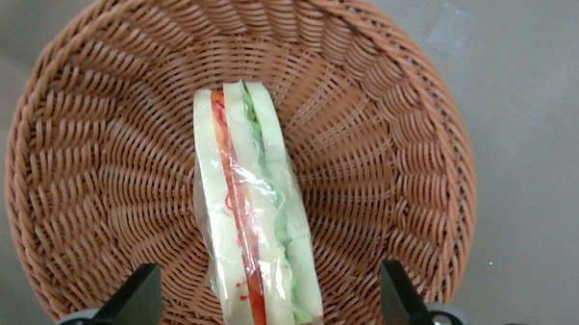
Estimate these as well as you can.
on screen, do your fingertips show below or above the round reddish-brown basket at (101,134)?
Below.
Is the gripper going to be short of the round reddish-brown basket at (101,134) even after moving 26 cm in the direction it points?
Nope.
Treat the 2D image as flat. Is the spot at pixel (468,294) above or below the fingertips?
Below.
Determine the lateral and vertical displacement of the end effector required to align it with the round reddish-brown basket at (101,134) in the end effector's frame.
Left 13.0 cm, then up 3.1 cm.
